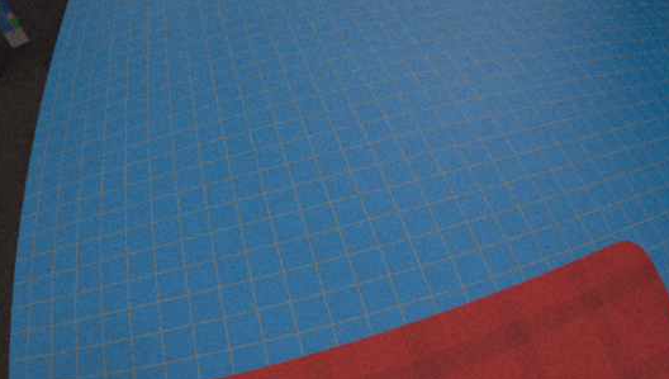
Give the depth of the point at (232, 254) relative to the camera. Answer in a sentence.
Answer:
I'd estimate 0.252 m.
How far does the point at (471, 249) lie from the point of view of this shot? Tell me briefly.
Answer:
0.248 m, roughly.
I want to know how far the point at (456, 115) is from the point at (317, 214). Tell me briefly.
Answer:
About 0.122 m, straight-line.
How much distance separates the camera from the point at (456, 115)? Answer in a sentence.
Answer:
It's roughly 0.306 m from the lens.
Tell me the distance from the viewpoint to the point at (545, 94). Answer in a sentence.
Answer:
Its depth is about 0.318 m.
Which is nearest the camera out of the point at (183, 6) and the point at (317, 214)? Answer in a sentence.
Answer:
That would be the point at (317, 214).
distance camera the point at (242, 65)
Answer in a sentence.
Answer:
The depth is 0.348 m.
